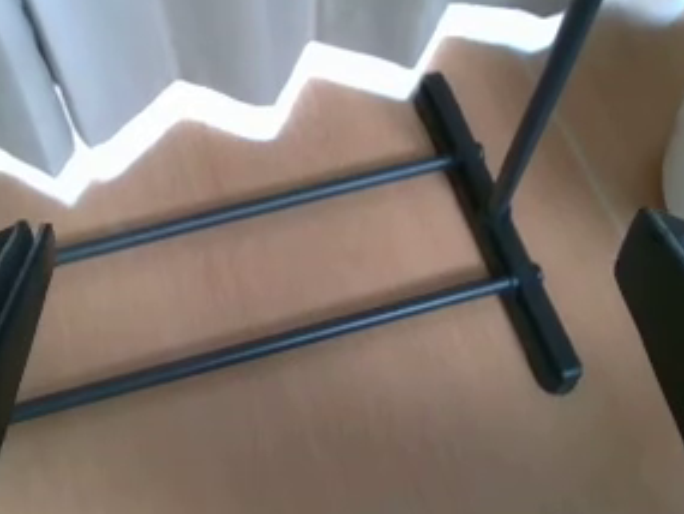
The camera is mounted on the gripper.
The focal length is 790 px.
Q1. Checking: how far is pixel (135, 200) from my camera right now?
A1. 90.8 cm

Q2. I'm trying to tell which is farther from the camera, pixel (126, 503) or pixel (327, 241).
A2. pixel (327, 241)

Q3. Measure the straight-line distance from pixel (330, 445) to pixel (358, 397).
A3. 5.8 cm

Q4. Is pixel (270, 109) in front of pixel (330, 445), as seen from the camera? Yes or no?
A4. no

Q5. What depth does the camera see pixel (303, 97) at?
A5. 99.0 cm

